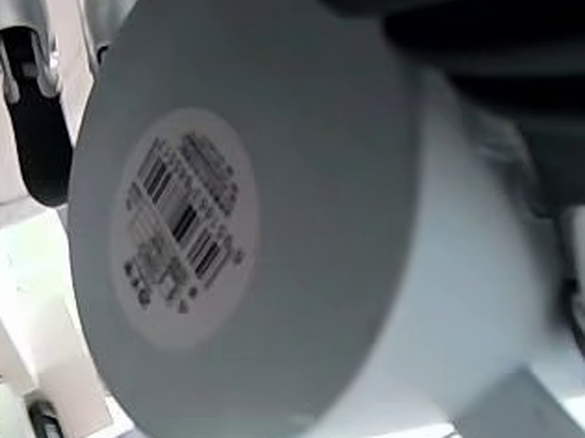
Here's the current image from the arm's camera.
The picture puts the spot at 571,179 at a depth of 6.9 cm.
Seen from the camera, the spot at 403,95 lies at a depth of 6.5 cm.
The direct distance between the spot at 416,140 and the spot at 563,422 works out to 4.6 cm.
Looking at the spot at 104,180 and the spot at 411,216, what sits nearer the lens is the spot at 411,216.
The z-distance from the camera to the spot at 563,422 is 8.3 cm.
